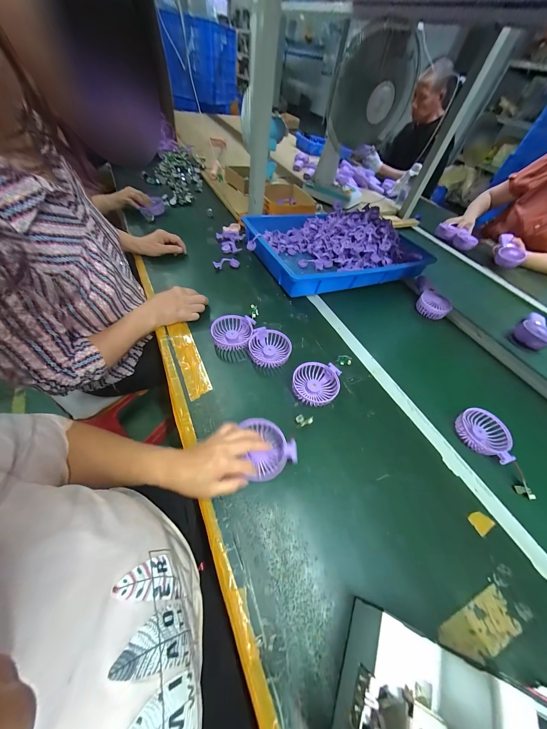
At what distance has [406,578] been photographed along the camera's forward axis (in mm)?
314

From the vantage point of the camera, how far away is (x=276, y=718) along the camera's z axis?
242 millimetres

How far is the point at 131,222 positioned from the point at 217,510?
2.969 feet

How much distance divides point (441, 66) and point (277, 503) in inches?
80.23

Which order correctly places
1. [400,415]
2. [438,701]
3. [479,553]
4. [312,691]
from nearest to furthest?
[438,701], [312,691], [479,553], [400,415]

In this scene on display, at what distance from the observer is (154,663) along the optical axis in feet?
0.65

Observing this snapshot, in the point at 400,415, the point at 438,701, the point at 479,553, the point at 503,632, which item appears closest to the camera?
the point at 438,701

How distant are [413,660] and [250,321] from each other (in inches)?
20.61

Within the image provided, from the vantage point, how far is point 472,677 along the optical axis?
0.21 m

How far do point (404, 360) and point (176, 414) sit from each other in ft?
2.52

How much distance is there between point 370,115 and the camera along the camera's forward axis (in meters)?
0.86

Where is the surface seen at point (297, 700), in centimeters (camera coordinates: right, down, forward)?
(2.5, 35.4, 25.1)

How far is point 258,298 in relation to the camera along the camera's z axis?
62.9 cm

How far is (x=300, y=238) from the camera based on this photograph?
0.79m

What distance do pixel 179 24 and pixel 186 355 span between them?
1618 mm

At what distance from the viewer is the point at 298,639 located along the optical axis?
0.28 m

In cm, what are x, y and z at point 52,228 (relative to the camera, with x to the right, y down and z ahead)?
(-32.0, -19.7, 34.5)

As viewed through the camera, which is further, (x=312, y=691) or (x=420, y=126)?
(x=420, y=126)

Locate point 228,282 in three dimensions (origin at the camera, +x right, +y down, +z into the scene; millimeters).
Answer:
(-131, -241, 699)

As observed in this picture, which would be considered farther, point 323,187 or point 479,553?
point 323,187

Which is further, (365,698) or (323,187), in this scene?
(323,187)

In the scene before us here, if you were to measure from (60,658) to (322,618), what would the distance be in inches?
10.31

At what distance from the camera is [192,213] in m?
0.90
